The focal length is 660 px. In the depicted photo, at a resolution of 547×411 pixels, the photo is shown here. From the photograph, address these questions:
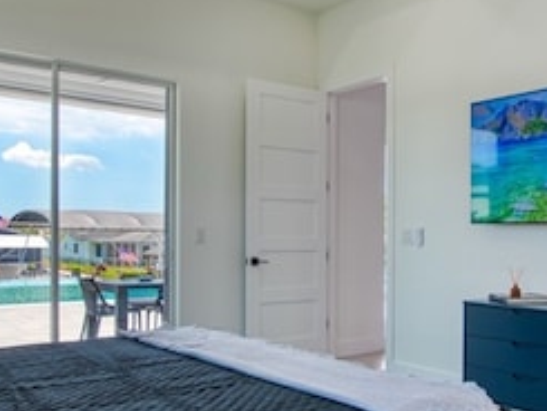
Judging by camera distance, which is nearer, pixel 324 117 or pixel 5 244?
pixel 5 244

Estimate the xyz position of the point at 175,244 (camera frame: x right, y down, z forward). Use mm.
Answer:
(-690, 294, 4842)

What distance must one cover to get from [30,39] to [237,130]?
1.56 m

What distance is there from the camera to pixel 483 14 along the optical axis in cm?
416

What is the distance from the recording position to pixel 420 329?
14.8ft

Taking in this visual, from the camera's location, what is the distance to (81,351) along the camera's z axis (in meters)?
2.67

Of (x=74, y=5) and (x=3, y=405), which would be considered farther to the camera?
(x=74, y=5)

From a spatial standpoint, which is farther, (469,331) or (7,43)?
(7,43)

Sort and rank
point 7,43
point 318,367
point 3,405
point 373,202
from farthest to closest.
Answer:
point 373,202
point 7,43
point 318,367
point 3,405

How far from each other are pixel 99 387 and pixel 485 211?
107 inches

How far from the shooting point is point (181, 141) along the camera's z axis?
4.90 m

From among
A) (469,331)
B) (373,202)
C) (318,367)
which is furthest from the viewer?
(373,202)

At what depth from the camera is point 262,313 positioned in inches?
198

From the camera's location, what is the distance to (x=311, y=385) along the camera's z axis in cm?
196

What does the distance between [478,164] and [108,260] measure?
8.59 feet

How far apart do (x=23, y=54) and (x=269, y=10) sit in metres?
1.94

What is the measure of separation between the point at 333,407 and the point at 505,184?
8.23ft

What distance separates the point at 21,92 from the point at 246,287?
202cm

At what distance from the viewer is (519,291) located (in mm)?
3431

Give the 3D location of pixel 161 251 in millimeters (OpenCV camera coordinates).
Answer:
(-801, 349, 4936)

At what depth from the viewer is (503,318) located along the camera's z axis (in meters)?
3.34

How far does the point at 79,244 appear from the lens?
455 cm

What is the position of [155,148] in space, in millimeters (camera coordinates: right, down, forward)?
(-842, -402, 4954)
